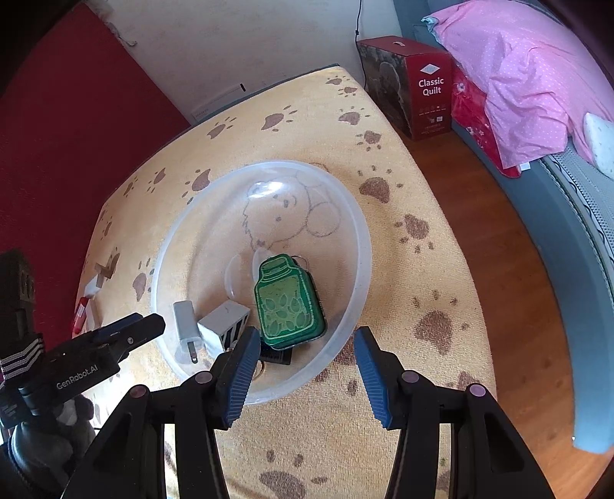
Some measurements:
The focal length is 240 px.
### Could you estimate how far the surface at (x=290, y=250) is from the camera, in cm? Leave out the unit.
21.5

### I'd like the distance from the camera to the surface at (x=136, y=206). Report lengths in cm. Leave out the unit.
37.9

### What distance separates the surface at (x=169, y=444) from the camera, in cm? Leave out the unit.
18.3

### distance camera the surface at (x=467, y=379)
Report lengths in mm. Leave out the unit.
130

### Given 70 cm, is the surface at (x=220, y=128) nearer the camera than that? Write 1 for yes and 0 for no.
1

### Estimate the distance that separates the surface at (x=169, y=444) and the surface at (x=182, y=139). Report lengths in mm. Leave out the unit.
556

